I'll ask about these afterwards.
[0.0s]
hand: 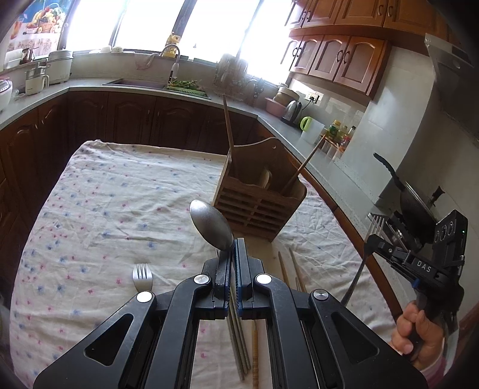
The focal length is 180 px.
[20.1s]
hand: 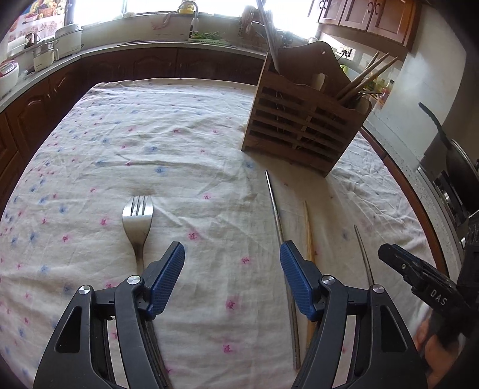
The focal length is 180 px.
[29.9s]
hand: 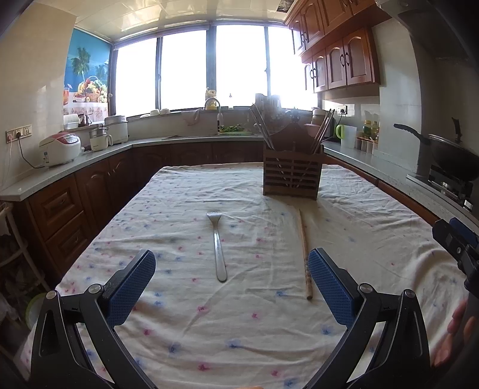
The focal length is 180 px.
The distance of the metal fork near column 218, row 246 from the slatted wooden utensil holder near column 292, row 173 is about 25.8 cm.
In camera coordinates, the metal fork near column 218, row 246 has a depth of 27.7 cm.
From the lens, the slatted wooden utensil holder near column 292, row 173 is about 42.4 cm away.
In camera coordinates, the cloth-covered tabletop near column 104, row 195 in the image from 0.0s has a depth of 31.0 cm.
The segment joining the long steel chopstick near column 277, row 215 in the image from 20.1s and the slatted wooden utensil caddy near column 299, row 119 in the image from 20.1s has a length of 12.1 cm.
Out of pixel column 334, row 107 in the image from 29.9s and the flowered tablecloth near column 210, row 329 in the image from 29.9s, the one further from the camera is pixel column 334, row 107 in the image from 29.9s.
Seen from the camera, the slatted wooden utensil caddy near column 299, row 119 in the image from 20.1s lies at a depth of 20.4 cm.
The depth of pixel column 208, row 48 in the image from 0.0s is 136.5 cm.
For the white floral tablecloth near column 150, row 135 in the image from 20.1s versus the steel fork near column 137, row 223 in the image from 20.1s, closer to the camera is the steel fork.
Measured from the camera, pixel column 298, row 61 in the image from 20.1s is 19.1 cm away.
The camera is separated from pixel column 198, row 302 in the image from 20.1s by 12.2 cm.
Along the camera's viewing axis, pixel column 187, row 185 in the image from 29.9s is 52.6 cm out.
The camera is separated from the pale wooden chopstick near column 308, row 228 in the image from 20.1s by 18.6 cm.
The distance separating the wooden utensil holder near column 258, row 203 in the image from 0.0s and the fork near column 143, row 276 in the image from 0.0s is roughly 21.6 cm.
